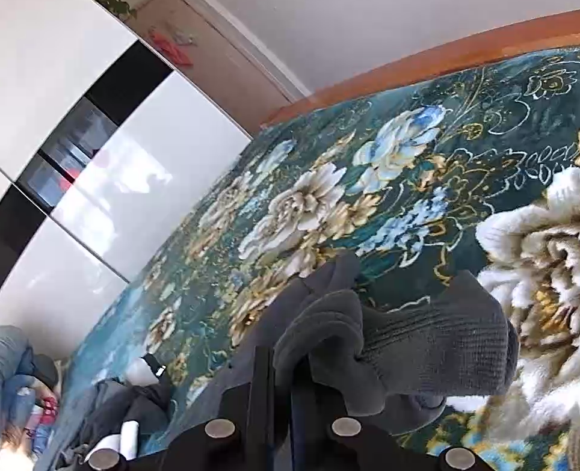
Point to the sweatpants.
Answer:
[427, 346]

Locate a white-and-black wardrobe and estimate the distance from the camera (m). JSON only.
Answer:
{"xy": [36, 160], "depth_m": 1.555}

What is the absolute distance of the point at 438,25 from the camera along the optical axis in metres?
1.725

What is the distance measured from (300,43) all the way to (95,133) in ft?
6.061

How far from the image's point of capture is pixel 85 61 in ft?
5.146

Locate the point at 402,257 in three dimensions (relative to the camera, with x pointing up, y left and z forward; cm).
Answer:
(-2.2, -11.9, 37.9)

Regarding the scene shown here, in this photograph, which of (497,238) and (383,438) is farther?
(497,238)

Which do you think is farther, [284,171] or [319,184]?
[284,171]

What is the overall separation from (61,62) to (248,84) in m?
1.968

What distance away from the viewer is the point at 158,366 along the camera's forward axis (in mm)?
639

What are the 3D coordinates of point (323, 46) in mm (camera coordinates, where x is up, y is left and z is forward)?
(1465, -267, 2601)

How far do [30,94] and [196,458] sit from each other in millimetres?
2091

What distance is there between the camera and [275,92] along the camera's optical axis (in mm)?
3353

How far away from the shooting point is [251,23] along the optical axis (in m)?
2.872

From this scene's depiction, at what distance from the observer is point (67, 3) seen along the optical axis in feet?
4.766

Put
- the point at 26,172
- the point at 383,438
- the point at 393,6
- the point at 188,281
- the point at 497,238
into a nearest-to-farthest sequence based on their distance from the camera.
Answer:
1. the point at 383,438
2. the point at 497,238
3. the point at 188,281
4. the point at 26,172
5. the point at 393,6

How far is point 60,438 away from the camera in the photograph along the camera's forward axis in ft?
1.622

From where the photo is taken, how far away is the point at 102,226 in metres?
1.735

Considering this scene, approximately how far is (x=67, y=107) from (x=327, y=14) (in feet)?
5.818
